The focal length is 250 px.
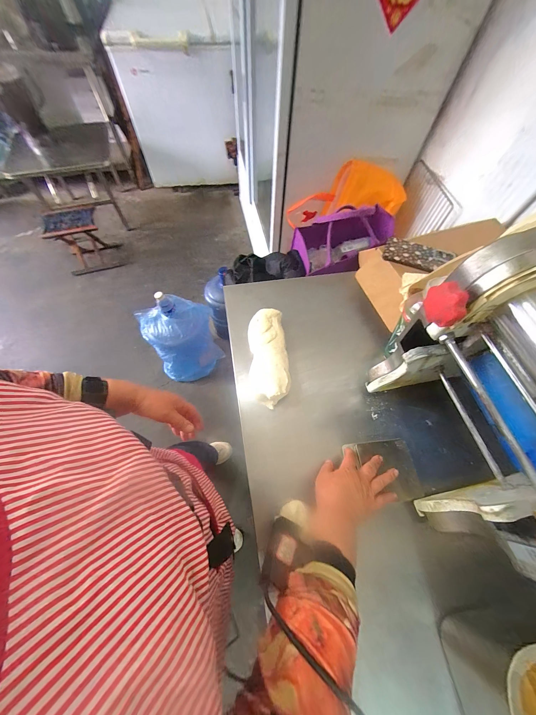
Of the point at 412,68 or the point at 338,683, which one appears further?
the point at 412,68

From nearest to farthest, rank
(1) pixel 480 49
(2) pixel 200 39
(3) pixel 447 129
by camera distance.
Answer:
(1) pixel 480 49 → (3) pixel 447 129 → (2) pixel 200 39

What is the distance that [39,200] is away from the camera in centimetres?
182.2

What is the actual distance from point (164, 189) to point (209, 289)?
1.43m

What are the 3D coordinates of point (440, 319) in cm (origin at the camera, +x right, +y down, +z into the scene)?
(18.2, -4.0, 25.9)

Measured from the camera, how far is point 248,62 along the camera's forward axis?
126.4 cm

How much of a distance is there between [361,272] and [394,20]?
0.69 m

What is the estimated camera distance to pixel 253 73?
4.360ft

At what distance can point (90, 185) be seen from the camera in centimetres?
165.7

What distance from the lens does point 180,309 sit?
1.09m

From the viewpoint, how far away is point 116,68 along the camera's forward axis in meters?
1.33

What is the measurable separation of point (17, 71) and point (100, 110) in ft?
1.41

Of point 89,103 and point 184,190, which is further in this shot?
point 184,190

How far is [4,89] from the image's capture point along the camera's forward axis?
4.210 feet

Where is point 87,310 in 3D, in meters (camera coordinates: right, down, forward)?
(-1.148, -0.298, 1.569)

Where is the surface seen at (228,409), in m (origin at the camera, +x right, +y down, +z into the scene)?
(-0.206, 0.276, 1.304)

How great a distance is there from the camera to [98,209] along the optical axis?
1.72m

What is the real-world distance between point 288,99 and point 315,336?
770 millimetres

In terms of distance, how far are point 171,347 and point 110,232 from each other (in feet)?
4.35

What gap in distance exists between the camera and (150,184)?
2009 millimetres

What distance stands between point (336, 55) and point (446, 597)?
1273 millimetres

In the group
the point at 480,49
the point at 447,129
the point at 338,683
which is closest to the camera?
the point at 338,683

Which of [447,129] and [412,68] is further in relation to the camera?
[447,129]
